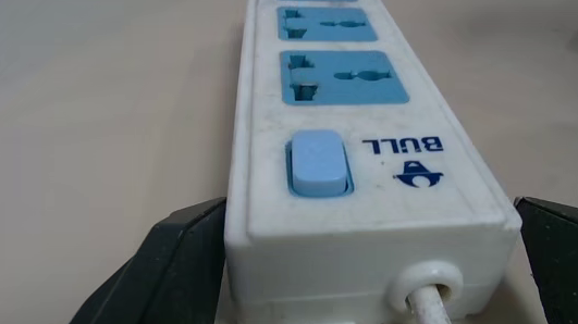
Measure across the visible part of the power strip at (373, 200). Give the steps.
True span ≈ 5.7 cm
Endpoints: (229, 189), (517, 212)
Span in pixels = √((517 - 229)² + (212 - 189)²) = 289 px
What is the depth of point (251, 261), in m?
0.078
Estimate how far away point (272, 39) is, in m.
0.135
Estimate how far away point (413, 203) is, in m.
0.082
